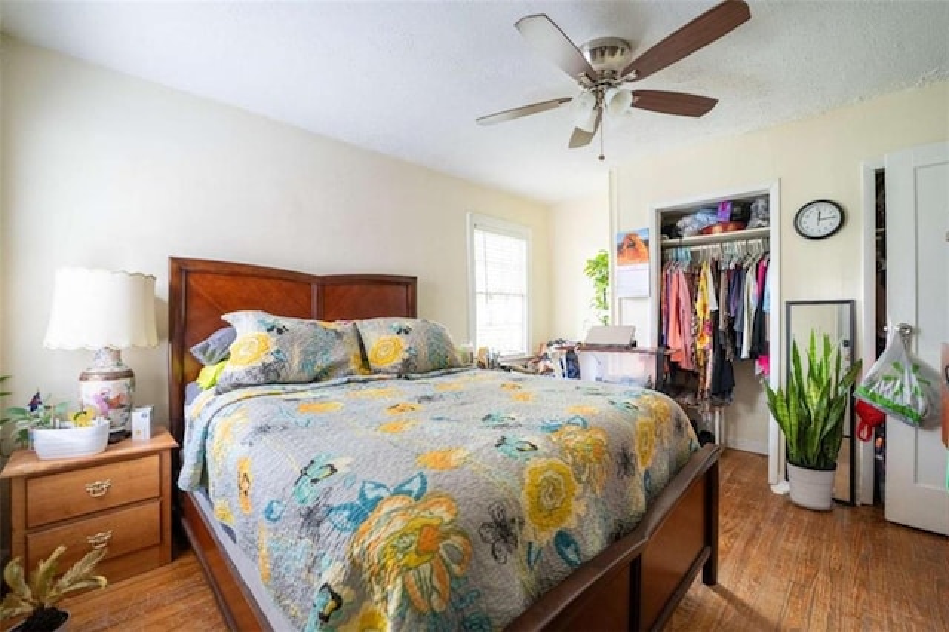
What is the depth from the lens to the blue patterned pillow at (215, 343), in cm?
218.8
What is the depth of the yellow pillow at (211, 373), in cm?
205.9
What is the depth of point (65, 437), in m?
1.704
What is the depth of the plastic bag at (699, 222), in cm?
335.0
